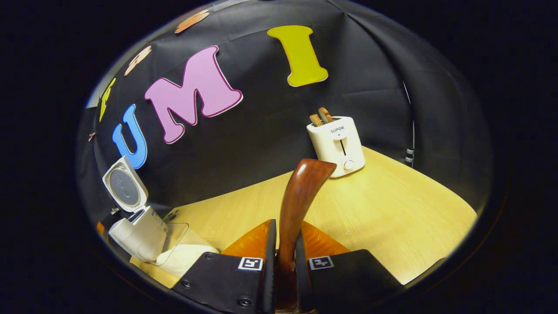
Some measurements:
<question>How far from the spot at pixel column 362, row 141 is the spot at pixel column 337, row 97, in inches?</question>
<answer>8.6 in</answer>
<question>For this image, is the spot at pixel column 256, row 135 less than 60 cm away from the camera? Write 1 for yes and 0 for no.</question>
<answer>1</answer>
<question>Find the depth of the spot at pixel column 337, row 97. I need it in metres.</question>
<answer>0.414 m</answer>
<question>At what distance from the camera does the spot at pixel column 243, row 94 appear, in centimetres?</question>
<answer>38.1 cm</answer>
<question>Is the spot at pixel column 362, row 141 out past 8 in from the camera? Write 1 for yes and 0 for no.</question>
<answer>1</answer>
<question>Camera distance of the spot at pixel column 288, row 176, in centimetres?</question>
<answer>52.8 cm</answer>
